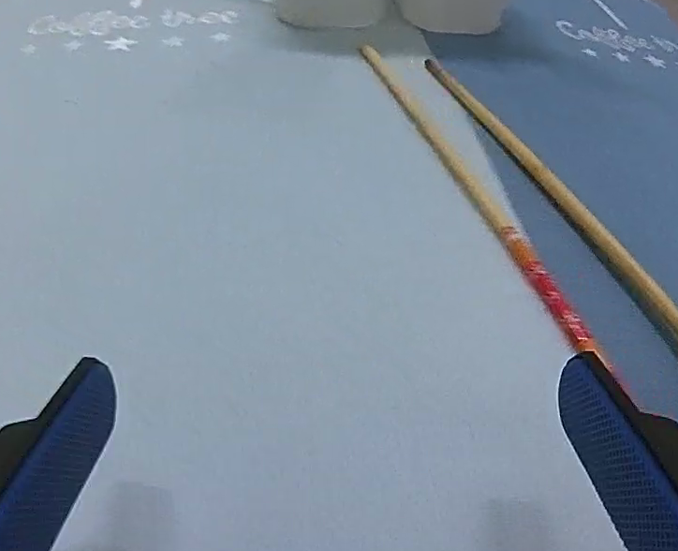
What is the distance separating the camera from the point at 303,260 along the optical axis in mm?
198

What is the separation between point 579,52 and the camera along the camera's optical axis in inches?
12.58

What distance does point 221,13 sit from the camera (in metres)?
0.310

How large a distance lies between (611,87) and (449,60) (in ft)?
0.328

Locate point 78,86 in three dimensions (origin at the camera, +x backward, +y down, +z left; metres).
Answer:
(-0.253, -0.090, 0.130)

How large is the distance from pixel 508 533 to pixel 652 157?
20.5cm

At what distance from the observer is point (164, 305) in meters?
0.181

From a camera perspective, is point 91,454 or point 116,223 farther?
point 116,223

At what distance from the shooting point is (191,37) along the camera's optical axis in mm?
290

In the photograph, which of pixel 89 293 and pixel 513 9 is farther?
pixel 513 9

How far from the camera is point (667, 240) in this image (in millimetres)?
219

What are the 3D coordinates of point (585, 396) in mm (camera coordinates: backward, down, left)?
(-103, 25, -48)

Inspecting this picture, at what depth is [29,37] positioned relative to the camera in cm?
28.3

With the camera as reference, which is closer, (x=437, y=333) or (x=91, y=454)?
(x=91, y=454)

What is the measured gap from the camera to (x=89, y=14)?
0.992 ft

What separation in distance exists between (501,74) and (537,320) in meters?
0.162

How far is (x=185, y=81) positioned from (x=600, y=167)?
20.4 centimetres
